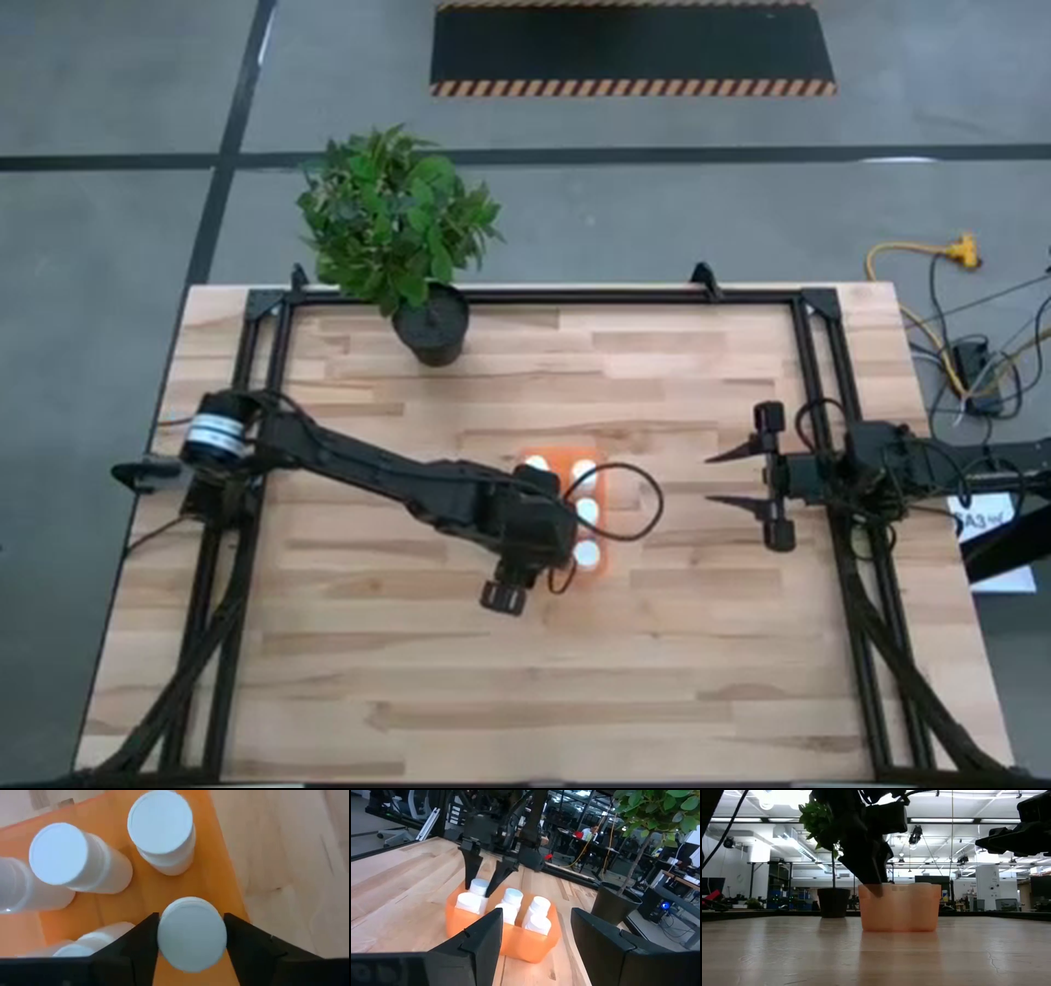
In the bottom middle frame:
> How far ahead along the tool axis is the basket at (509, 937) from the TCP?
13.2 cm
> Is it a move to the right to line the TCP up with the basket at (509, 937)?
no
